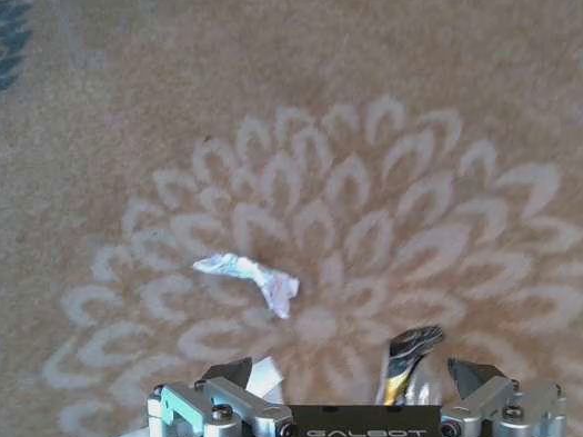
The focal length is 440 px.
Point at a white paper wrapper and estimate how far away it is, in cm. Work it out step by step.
Location: (280, 287)
Opposite edges: (212, 255), (290, 299)
Size in the image = √((290 − 212)² + (299 − 255)²) = 90 px
Physical size ≈ 7.3 cm
Distance = focal length × physical size / size in the image = 440 × 7.3 / 90 = 35.7 cm
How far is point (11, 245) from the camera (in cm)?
41.5
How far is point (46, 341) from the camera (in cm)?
37.2
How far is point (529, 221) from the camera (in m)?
0.347
